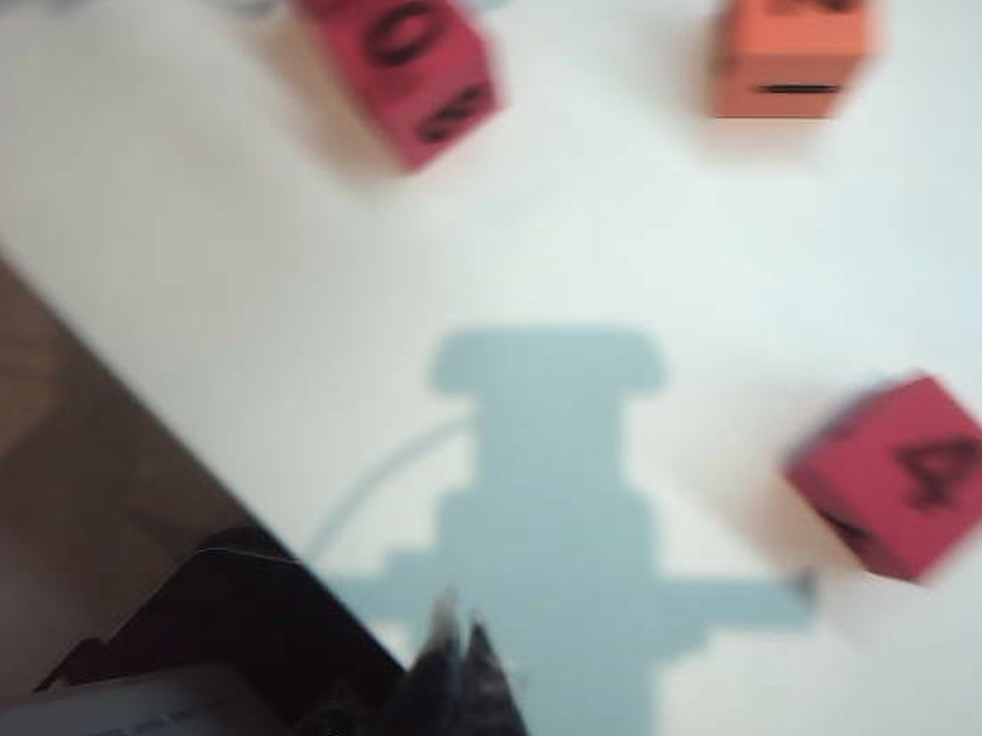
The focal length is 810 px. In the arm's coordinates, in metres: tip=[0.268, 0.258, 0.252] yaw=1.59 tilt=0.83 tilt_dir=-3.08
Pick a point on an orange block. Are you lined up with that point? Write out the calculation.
Orange block: at (800, 25)
Going straight down, the gripper lands at: (547, 583)
Gap right in the picture ≈ 0.093 m
Gap up in the picture ≈ 0.199 m
Picture right, in the arm's axes = (cos(yaw), sin(yaw)) = (cos(1.59), sin(1.59)) = (-0.019, 1.000)
Picture up, in the arm's axes = (-sin(yaw), cos(yaw)) = (-1.000, -0.019)
Move = gap right × picture right + gap up × picture up = 0.093 × (-0.019, 1.000) + 0.199 × (-1.000, -0.019) = (-0.201, 0.089) m
Goal = tip + move = (0.268, 0.258) + (-0.201, 0.089) = (0.067, 0.347) m
Length of the move = √((-0.201)² + 0.089²) = 0.220 m
Lined up (within 0.02 m)? 0.220 ≥ 0.02, so no
